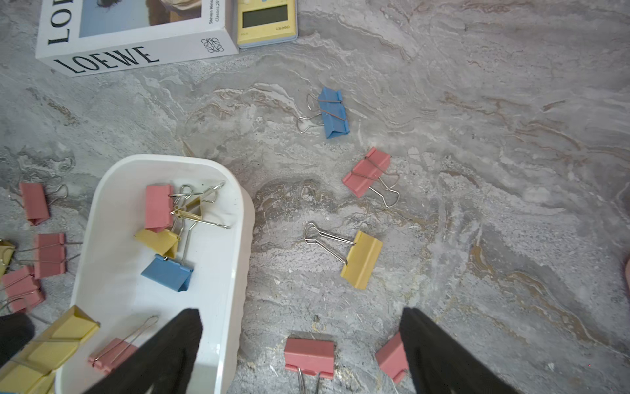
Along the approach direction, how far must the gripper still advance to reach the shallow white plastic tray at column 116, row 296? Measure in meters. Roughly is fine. Approximately 0.11 m.
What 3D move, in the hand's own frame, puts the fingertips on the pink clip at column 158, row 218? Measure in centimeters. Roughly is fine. In the end effector's own frame, reaching the pink clip at column 158, row 218 takes a move of 17 cm to the left, 5 cm down and 15 cm forward.
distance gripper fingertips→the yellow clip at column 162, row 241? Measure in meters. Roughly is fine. The fingertips are 0.22 m from the yellow clip at column 162, row 241.
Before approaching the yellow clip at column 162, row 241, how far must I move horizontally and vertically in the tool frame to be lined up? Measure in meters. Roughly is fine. Aligning the claw with the yellow clip at column 162, row 241 in the gripper frame takes 0.16 m to the left and 0.07 m down.
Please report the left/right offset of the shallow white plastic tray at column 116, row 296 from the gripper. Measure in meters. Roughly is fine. Close to 0.21 m to the left.
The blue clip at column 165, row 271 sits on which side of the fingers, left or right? Hmm, left.
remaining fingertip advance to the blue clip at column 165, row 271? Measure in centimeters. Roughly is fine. 13 cm more.
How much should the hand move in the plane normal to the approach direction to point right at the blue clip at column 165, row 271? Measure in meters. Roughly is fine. To center the blue clip at column 165, row 271 on the tool axis, the gripper moves 0.16 m to the left and 0.10 m down.
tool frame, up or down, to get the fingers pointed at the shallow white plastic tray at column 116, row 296 For pointing at the shallow white plastic tray at column 116, row 296, the required vertical shift in the tool frame is down.
